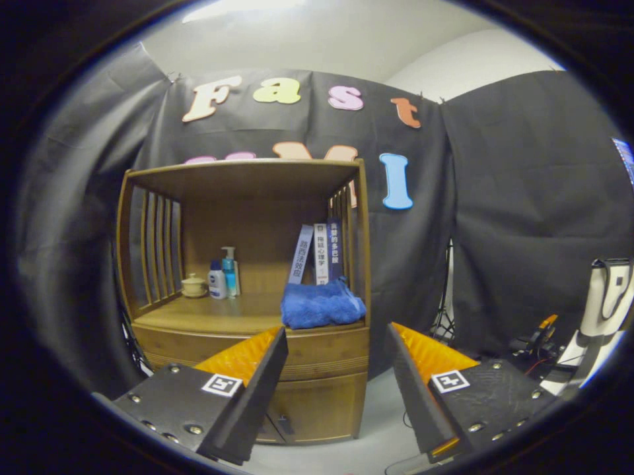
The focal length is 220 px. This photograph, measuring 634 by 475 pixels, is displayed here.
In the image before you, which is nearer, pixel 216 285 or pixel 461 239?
pixel 216 285

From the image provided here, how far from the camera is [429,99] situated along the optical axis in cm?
106.5

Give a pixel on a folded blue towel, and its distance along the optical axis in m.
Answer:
(320, 305), 0.403 m

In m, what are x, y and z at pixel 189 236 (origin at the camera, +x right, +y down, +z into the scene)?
(-0.462, -0.009, 0.689)

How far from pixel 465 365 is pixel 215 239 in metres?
0.773

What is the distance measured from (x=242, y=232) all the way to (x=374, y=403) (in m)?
1.093

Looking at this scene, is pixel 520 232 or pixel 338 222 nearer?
pixel 338 222

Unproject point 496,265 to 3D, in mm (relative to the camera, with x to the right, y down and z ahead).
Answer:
(852, 145, 760)

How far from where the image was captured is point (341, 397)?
396 millimetres

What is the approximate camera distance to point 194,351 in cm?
33.0

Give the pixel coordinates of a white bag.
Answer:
[611, 297]

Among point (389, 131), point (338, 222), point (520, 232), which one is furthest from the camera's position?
point (389, 131)

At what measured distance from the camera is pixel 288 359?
36.3 centimetres

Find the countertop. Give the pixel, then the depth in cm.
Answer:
[207, 316], 44.6 cm

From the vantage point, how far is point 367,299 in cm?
41.2

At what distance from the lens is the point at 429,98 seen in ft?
3.496

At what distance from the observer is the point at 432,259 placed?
0.960 metres

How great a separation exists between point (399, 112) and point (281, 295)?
1.202m

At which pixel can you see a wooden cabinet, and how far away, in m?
[312, 396], 0.382 m

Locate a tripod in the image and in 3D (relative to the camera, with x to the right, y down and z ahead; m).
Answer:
(444, 316), at (0.799, 0.580, 1.116)

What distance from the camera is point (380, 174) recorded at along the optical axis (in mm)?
899

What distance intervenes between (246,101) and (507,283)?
157.3 centimetres

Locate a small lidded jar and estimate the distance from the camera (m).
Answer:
(194, 285), 0.591 m
